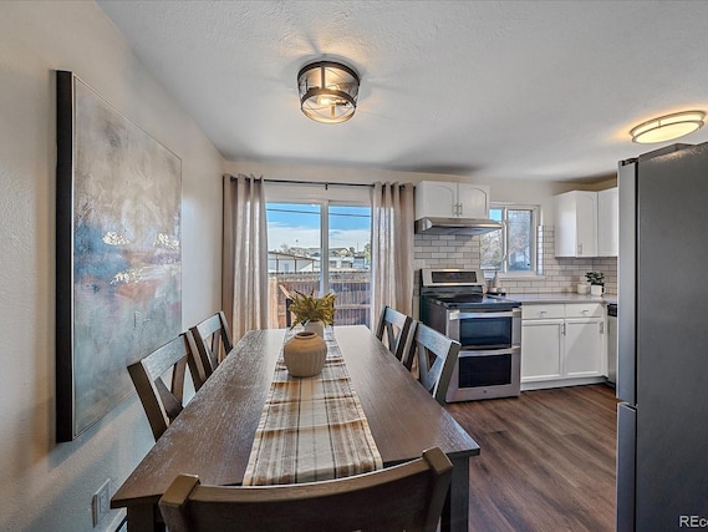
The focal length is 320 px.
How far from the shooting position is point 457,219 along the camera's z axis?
3237mm

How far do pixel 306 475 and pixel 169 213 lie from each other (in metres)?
1.66

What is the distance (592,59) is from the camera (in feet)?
5.04

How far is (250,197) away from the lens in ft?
10.3

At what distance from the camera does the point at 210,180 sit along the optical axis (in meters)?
2.76

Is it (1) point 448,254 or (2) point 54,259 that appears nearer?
(2) point 54,259

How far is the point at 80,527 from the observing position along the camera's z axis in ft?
3.98

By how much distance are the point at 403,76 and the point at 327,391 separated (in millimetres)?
1620

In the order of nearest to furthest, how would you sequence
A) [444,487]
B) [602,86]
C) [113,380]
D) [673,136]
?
1. [444,487]
2. [113,380]
3. [602,86]
4. [673,136]

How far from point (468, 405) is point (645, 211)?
90.5 inches

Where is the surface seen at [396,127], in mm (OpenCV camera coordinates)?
(321, -1031, 2399)

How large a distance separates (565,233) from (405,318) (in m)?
2.93

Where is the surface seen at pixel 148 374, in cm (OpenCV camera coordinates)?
(-65, 35, 104)

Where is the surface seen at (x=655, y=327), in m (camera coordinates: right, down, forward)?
(0.99, 0.20, 1.03)

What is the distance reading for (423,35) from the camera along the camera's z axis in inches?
55.5

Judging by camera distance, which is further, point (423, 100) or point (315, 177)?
point (315, 177)

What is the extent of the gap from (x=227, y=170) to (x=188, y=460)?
2944 millimetres

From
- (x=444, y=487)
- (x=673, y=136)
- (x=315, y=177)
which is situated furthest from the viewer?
(x=315, y=177)

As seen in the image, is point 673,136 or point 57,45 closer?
point 57,45

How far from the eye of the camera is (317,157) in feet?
10.2

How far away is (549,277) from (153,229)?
4.10 meters

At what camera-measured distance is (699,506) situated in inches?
35.7

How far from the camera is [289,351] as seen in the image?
1.31 meters
